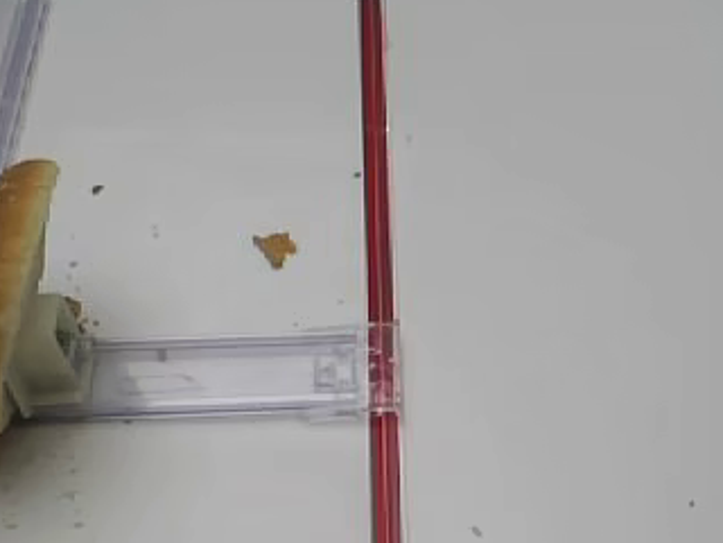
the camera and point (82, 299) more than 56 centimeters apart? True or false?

false

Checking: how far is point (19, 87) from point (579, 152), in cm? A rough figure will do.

26 centimeters

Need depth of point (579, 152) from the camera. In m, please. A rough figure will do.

0.48 meters

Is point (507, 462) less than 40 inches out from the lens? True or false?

true

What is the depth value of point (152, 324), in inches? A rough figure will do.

17 inches

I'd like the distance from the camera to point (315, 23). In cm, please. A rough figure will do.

54 centimeters

